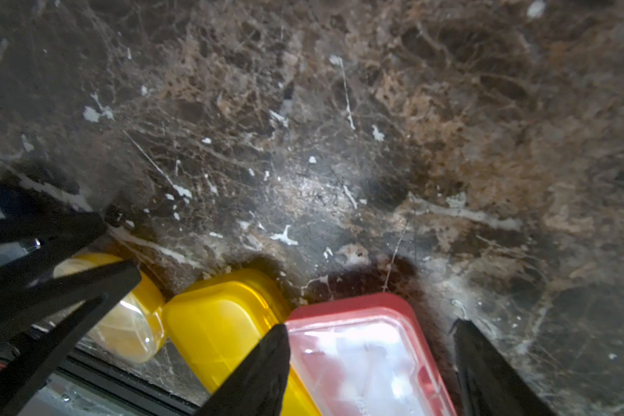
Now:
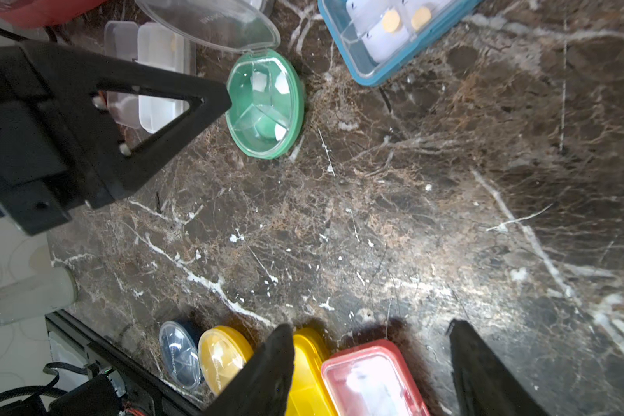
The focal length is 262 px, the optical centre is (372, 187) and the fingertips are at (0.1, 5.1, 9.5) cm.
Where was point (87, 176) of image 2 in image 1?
out of view
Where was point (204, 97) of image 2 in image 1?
out of view
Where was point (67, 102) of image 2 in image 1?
out of view
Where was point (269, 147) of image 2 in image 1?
out of view
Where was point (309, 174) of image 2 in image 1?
out of view
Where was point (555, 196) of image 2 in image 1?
out of view
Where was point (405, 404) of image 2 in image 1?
[417, 383]
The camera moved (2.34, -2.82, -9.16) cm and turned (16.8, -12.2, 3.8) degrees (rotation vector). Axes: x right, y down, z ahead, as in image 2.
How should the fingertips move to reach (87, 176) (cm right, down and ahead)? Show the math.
Match in image 1: out of view, so can't triangulate
Depth ≈ 12.1 cm
Right of the camera = (x - centre x) * depth / focal length = (87 - 372) * 12.1 / 262 = -13.2 cm
Down from the camera = (y - centre y) * depth / focal length = (176 - 187) * 12.1 / 262 = -0.5 cm
From the fingertips = (right, down, depth) - fingertips = (-13.2, -0.5, 12.1) - (0.1, 5.1, 9.5) = (-13.3, -5.6, 2.6) cm
Between the fingers? no
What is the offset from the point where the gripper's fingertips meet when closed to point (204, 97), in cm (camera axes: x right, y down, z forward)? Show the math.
Match in image 1: out of view, so can't triangulate
Depth ≈ 16.1 cm
Right of the camera ≈ -10.4 cm
Down from the camera ≈ -5.1 cm
From the fingertips = (right, down, depth) - fingertips = (-10.4, -5.1, 16.1) - (0.1, 5.1, 9.5) = (-10.5, -10.2, 6.6) cm
Between the fingers? no
